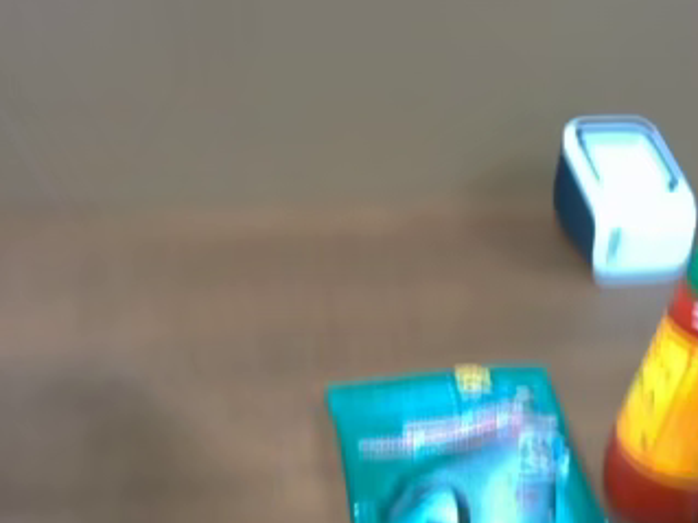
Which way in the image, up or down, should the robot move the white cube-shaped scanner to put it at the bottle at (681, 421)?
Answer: down
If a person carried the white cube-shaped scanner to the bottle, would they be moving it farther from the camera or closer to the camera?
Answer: closer
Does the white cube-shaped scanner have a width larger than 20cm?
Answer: no
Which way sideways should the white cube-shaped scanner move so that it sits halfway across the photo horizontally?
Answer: left
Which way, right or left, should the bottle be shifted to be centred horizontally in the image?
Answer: left
